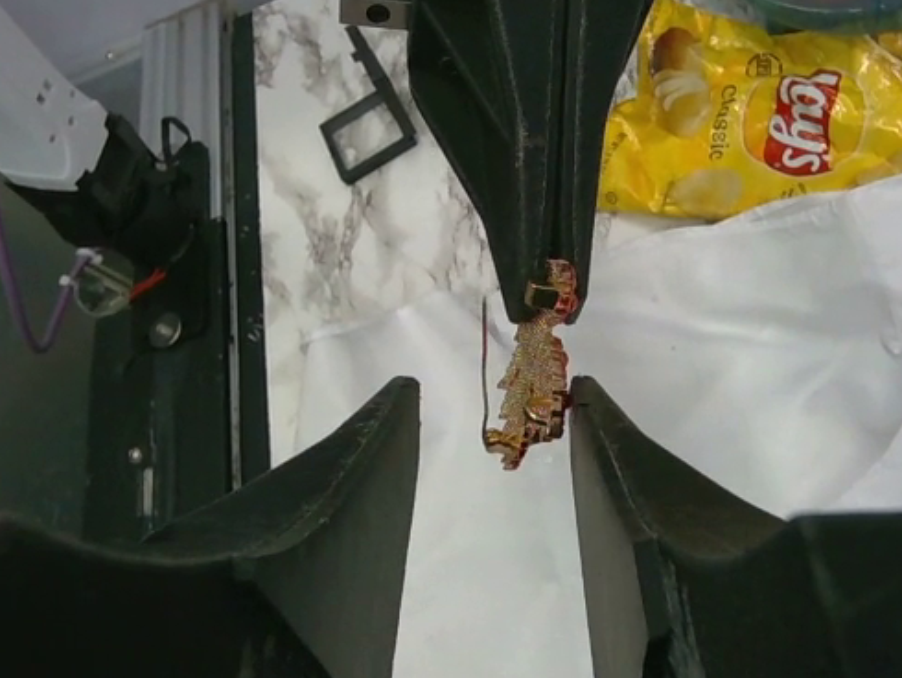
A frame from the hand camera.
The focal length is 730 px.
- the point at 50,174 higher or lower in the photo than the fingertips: Higher
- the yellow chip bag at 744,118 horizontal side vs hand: Right
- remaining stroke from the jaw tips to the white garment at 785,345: 18 cm
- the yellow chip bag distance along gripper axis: 32 cm
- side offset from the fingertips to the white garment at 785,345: 17 cm to the right
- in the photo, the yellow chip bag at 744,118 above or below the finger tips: Above
